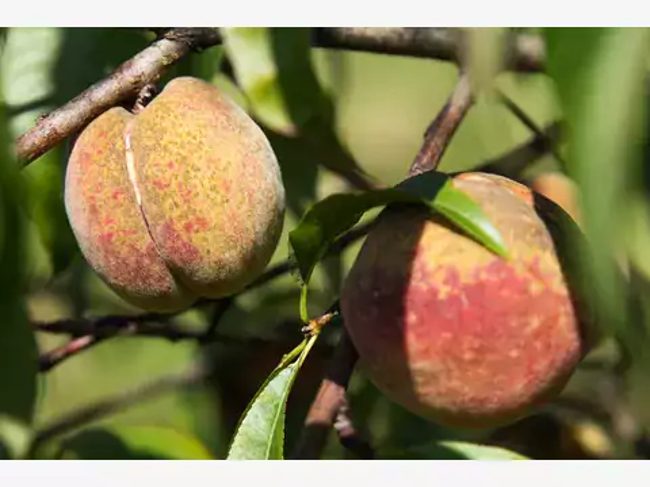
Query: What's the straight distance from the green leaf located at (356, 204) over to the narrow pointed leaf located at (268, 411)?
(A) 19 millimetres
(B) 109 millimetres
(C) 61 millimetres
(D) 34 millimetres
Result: C
